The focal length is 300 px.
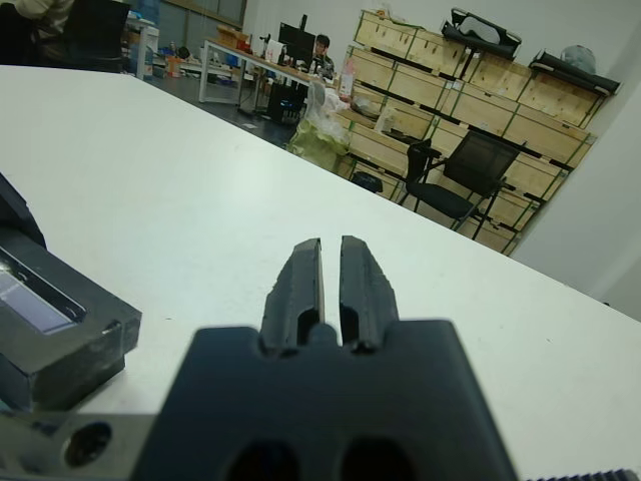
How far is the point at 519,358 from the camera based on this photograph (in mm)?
310

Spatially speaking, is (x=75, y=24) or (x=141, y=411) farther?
(x=75, y=24)

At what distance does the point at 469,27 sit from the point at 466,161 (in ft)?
3.44

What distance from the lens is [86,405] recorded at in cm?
15.3

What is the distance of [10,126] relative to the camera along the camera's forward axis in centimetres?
36.2

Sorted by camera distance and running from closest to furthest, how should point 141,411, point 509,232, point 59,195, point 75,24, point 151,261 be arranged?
point 141,411 → point 151,261 → point 59,195 → point 75,24 → point 509,232

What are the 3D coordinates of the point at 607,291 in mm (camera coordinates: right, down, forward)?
(2048, 252, 2166)

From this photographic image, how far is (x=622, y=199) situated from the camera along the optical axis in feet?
6.48

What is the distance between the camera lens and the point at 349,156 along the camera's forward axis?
101.59 inches

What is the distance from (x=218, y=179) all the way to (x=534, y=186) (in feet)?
8.34

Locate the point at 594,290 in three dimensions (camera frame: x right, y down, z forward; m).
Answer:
(1.978, 0.248, 2.205)

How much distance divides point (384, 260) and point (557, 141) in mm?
2462

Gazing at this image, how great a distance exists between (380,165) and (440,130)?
0.54 metres

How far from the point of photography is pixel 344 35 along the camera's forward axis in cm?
348.9

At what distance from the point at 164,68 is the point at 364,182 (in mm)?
3474

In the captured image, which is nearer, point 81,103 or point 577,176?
point 81,103

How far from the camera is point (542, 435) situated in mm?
236

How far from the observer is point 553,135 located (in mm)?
2115

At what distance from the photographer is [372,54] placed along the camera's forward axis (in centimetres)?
269.6

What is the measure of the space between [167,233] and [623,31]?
331.0 centimetres

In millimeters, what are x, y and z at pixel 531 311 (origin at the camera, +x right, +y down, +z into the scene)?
(273, 74, 404)

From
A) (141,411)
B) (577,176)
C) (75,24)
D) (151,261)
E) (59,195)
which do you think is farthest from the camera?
(577,176)
